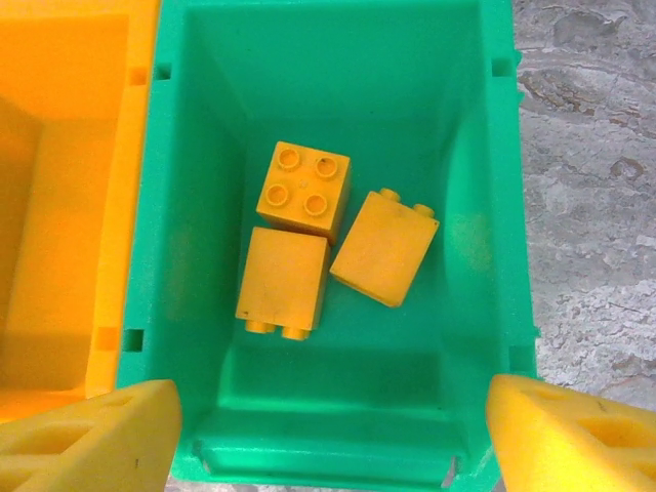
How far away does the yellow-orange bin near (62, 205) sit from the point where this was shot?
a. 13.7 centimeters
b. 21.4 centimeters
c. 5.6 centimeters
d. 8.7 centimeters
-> b.
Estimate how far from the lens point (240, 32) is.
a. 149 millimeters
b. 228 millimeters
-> a.
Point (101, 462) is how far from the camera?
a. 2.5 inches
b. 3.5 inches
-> a.
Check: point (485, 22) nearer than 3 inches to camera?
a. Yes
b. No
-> b.
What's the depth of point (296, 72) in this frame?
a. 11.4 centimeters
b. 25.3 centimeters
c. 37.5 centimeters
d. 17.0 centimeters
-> d.
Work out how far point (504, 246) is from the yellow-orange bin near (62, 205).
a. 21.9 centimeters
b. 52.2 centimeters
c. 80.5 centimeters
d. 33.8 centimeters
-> a.
